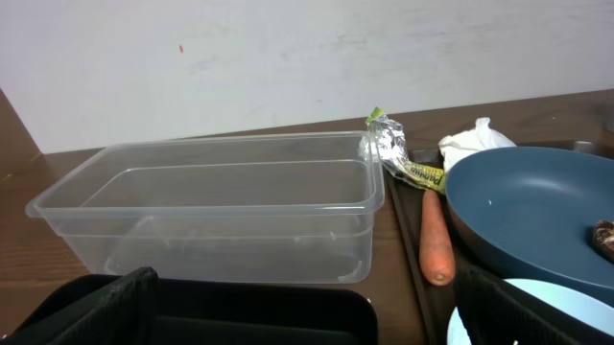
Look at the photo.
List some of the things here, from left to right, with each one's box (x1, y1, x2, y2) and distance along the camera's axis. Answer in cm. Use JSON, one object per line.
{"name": "black tray", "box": [15, 275, 378, 345], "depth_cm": 25.9}
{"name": "clear plastic container", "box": [27, 132, 384, 283], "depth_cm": 23.4}
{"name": "silver foil wrapper", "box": [366, 107, 445, 194], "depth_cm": 42.0}
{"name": "dark brown tray", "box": [387, 141, 614, 345], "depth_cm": 25.6}
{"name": "orange carrot", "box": [419, 190, 456, 286], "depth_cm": 25.7}
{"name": "white crumpled tissue", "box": [438, 118, 516, 172], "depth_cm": 42.3}
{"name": "blue frying pan", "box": [446, 147, 614, 307], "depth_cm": 33.2}
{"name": "white plate", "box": [447, 279, 614, 345], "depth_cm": 19.8}

